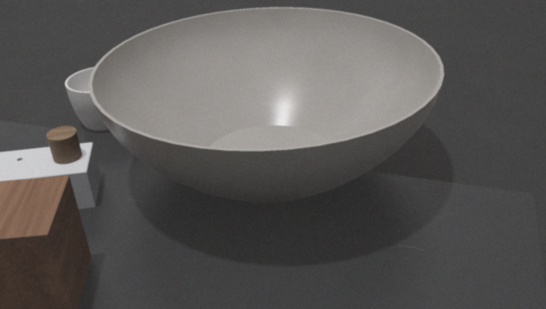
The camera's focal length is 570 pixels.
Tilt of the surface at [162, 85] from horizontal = 51°
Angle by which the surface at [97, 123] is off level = 73°
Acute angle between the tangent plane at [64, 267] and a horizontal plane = 90°
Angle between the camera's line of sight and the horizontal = 32°
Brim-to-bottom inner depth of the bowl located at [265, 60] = 0.080 m
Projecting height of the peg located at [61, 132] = 0.019 m
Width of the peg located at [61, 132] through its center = 0.020 m
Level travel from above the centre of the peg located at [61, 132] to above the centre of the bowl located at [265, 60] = 0.143 m
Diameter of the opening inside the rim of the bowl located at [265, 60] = 0.232 m
